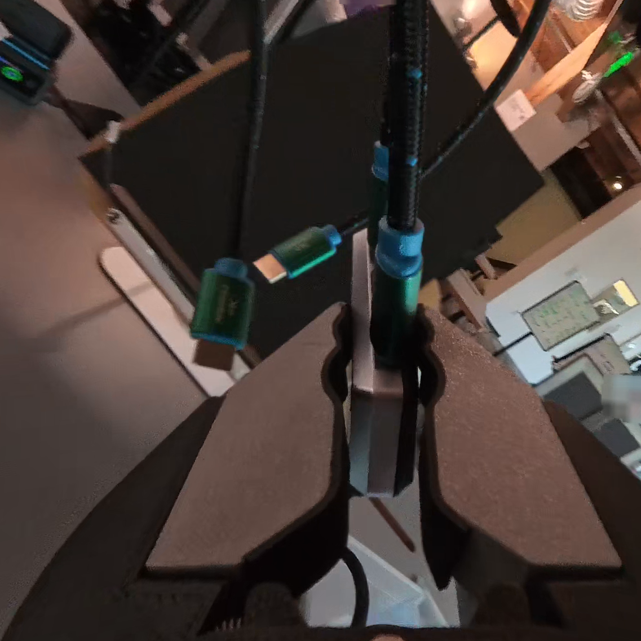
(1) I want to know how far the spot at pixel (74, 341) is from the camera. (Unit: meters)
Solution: 0.457 m.
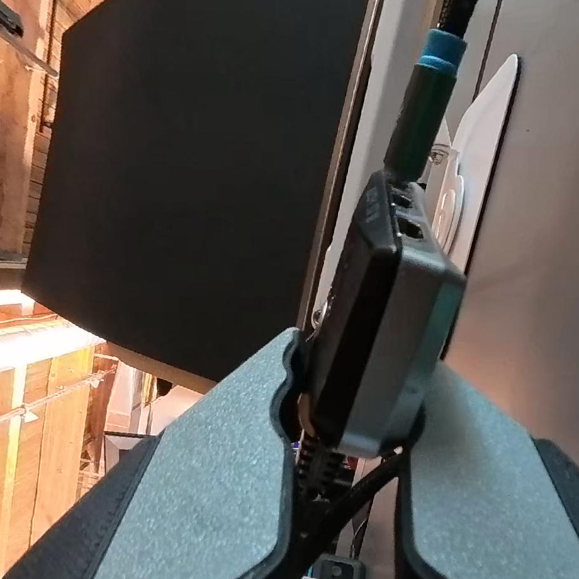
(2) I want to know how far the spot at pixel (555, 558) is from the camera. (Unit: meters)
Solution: 0.062 m.
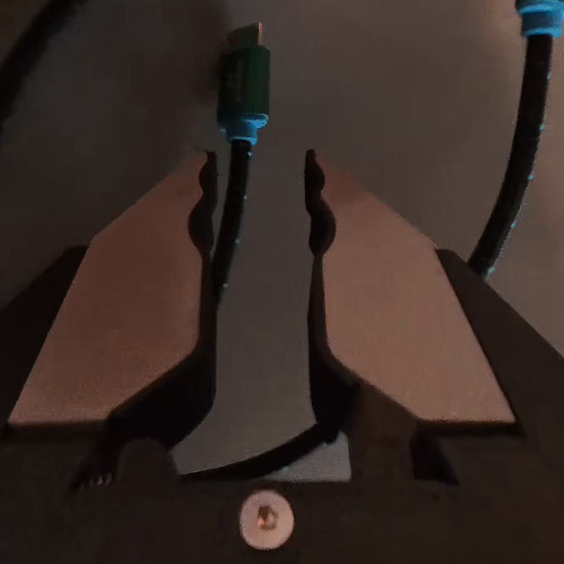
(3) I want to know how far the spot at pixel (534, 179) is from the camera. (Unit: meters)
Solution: 0.262 m.
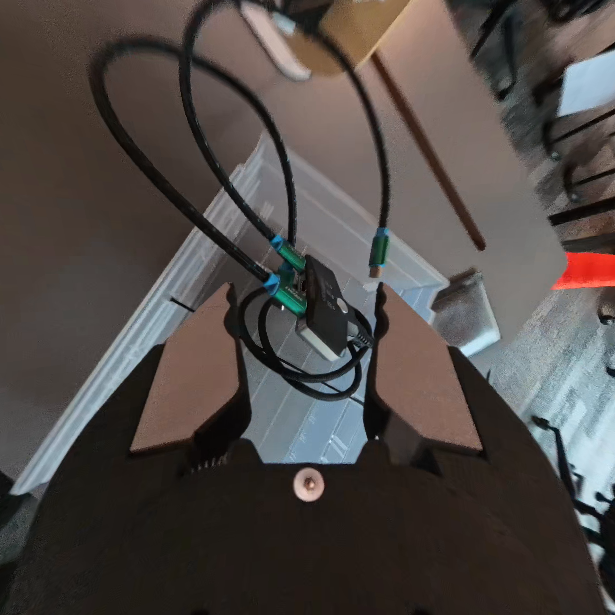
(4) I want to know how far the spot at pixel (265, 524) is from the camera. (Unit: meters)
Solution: 0.045 m.
